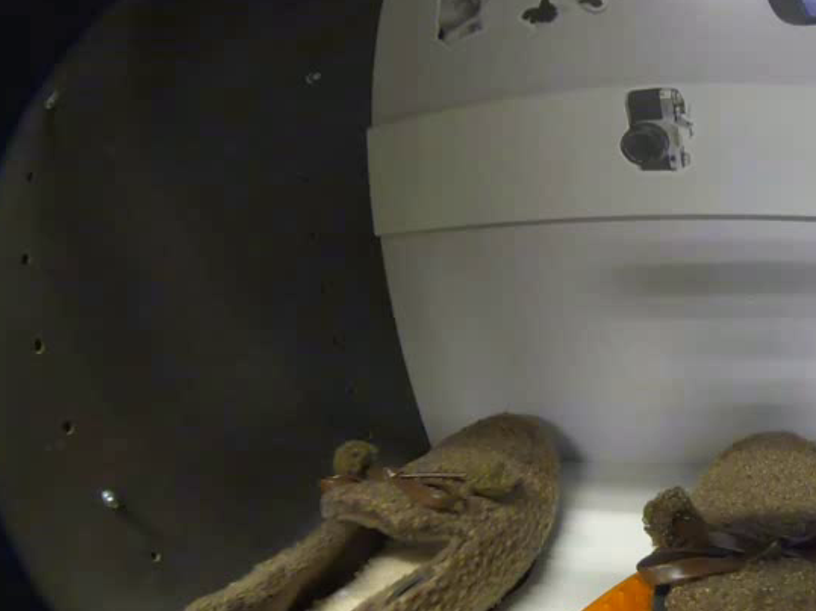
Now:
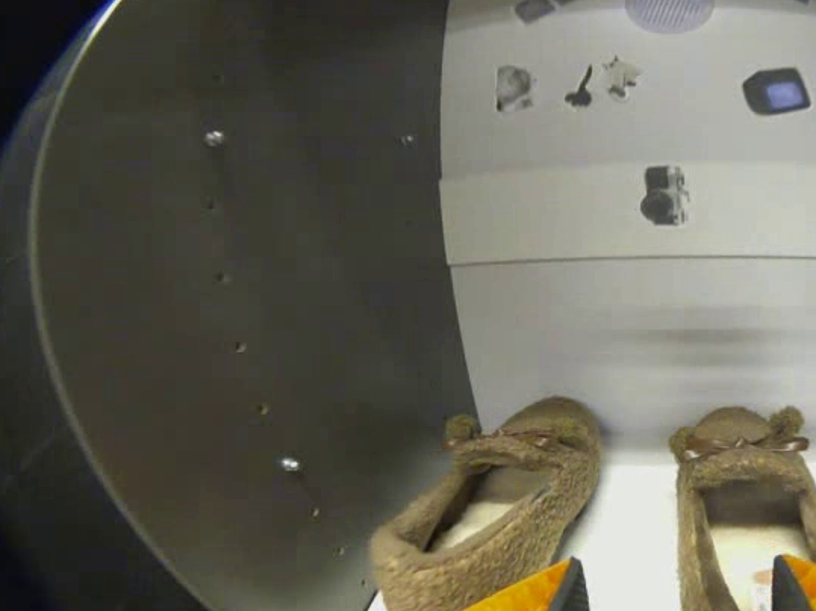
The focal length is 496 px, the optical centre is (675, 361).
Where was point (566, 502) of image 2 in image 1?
[470, 590]
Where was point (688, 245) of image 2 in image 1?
[691, 200]
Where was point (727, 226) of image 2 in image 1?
[747, 172]
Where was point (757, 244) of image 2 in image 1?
[792, 198]
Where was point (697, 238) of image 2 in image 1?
[704, 189]
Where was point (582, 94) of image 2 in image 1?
[544, 8]
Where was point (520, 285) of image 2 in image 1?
[464, 259]
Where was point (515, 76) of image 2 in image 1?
out of view
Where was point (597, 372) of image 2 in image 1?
[568, 376]
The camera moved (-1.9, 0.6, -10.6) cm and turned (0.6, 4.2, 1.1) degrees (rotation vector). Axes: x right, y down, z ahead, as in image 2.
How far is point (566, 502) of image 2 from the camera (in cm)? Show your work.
Match in image 1: (470, 590)
Lens distortion: too large to triangulate
Depth by eye: about 24.0 cm
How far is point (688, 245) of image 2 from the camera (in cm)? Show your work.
Match in image 1: (691, 200)
Lens distortion: too large to triangulate
Depth by eye: about 32.6 cm
